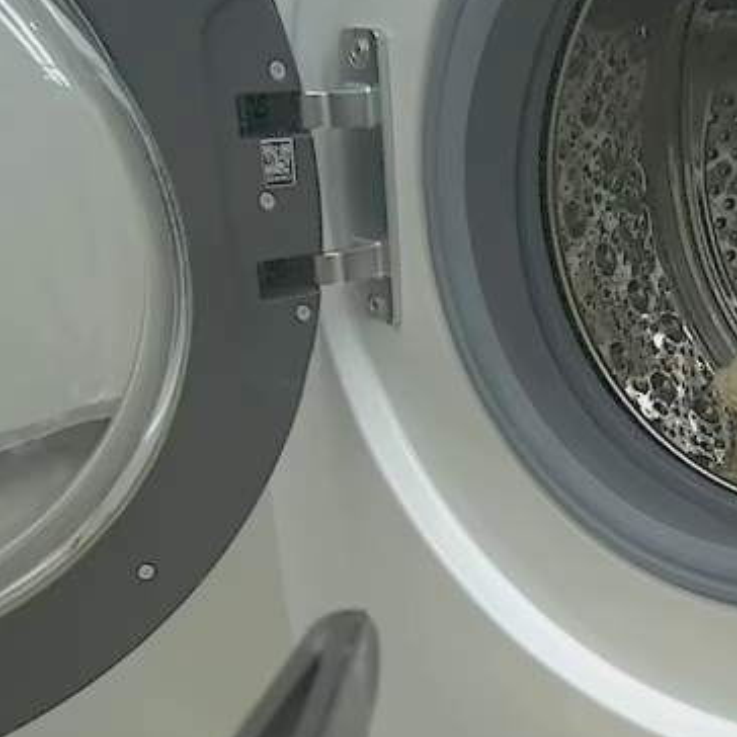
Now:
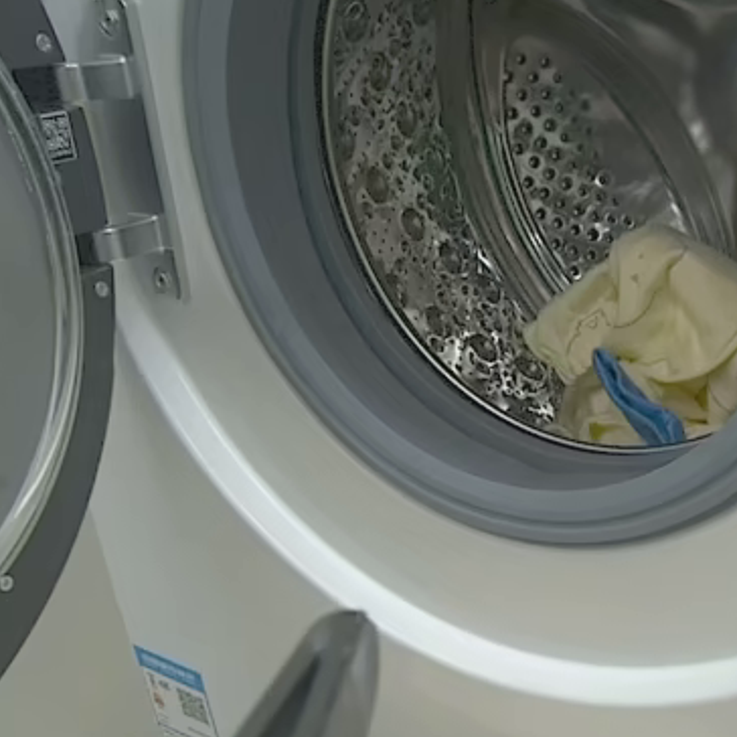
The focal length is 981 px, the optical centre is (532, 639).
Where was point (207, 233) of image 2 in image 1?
[427, 262]
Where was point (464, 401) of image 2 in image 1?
[655, 446]
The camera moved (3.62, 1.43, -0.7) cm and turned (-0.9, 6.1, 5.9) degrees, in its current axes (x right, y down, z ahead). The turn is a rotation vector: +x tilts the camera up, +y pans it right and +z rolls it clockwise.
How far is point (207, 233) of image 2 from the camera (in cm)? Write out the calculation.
Match in image 1: (427, 262)
Lens distortion: small
Without the rotation = (427, 262) rotated by (0.9, -6.1, -5.9) degrees = (279, 255)
Disparity in x = 279 - 207 = 72 px
Pixels from centre = 279 - 532 = -253 px
Depth = (focal length · move right - pixels from centre · move ahead) / disparity = (981 · 3.62 - (-253) · (-0.7)) / 72 = (3551.22 - 177.1) / 72 = 3374.12 / 72 = 46.9 cm
